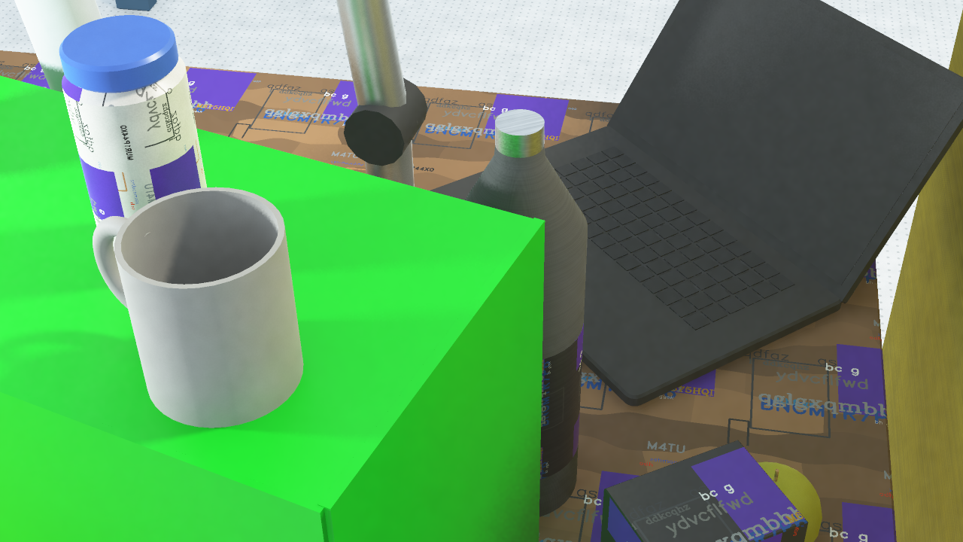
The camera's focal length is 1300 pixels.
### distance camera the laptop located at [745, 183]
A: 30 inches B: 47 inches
B

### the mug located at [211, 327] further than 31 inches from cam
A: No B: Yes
A

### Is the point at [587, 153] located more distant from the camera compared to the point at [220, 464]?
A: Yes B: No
A

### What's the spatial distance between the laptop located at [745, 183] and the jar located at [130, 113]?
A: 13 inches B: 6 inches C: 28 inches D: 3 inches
C

